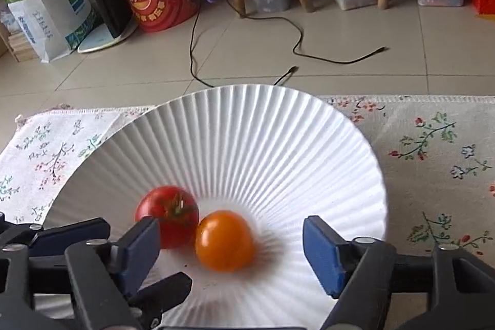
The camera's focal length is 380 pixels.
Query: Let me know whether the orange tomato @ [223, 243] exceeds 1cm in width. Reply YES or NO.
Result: YES
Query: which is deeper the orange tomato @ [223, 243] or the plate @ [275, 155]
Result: Looks like the plate.
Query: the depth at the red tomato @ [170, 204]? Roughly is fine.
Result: About 21cm.
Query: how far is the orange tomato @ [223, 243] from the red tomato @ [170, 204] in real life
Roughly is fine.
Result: Estimated: 4cm.
